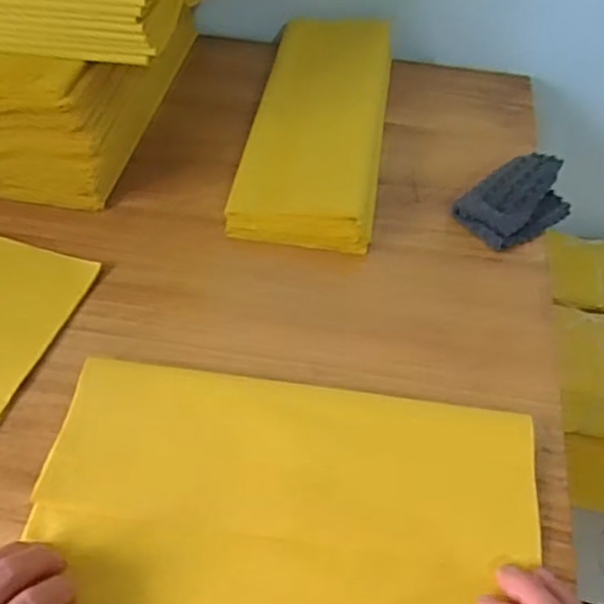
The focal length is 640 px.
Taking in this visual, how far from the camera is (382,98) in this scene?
0.66 meters

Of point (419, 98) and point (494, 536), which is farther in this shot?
point (419, 98)

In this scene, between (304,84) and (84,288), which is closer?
(84,288)

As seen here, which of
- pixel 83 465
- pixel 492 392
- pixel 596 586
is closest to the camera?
pixel 83 465

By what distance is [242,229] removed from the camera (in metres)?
0.55

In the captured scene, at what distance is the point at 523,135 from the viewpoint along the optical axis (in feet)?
2.19

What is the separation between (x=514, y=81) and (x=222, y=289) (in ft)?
1.44

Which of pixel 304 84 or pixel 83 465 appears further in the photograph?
pixel 304 84

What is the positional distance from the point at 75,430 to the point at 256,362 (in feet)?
0.45

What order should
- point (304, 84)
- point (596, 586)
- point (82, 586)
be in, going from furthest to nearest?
point (596, 586), point (304, 84), point (82, 586)

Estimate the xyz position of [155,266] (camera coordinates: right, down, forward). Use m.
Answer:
(-0.125, -0.030, 0.545)

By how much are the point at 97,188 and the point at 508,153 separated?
0.40 meters

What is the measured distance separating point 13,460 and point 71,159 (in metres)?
0.25

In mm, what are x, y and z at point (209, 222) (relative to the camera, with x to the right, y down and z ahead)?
(-85, -73, 586)

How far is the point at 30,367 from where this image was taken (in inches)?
18.63

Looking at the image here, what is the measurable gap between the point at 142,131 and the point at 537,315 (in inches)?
16.26

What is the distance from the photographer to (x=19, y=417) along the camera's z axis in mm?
451

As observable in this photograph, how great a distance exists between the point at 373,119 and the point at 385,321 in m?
0.23

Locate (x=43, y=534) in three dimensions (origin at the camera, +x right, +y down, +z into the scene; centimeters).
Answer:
(-16.0, 14.4, 39.7)

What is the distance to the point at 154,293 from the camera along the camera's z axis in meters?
0.53

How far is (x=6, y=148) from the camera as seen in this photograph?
543 mm

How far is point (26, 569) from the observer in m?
0.35

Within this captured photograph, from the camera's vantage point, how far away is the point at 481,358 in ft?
1.60
